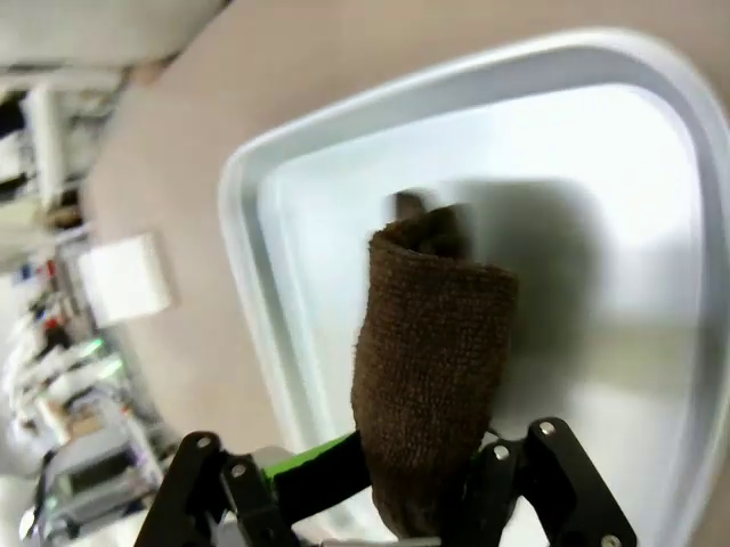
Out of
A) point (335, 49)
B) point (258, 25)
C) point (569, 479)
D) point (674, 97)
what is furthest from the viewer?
point (258, 25)

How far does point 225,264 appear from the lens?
0.385 meters

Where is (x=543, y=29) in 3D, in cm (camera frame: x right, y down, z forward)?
(7.2, -10.3, 13.6)

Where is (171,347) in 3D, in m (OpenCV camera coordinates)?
(-0.314, 0.106, 0.620)

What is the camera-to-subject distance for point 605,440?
0.168 meters

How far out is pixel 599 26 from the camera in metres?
0.119

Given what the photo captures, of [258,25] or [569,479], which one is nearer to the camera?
[569,479]

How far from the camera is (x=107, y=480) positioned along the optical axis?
15.333ft

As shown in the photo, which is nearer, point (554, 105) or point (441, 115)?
point (554, 105)

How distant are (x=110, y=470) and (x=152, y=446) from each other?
13.363 feet

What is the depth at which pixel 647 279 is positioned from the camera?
0.458 feet

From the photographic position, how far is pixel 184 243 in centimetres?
44.4

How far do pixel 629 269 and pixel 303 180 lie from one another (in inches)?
7.81

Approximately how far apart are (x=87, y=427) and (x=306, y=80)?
3.268 metres

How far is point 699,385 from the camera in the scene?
0.423 feet

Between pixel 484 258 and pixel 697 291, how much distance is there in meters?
0.100

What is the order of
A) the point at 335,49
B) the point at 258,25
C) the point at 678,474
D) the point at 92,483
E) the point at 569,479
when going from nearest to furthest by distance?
1. the point at 569,479
2. the point at 678,474
3. the point at 335,49
4. the point at 258,25
5. the point at 92,483

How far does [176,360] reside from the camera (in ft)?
2.046

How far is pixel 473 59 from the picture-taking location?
0.150 m

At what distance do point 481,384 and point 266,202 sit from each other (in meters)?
0.237

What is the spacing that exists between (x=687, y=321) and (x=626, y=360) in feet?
0.109

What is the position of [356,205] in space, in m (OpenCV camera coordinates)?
(-0.005, -0.044, 0.239)

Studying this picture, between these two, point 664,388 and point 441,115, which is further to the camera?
point 441,115
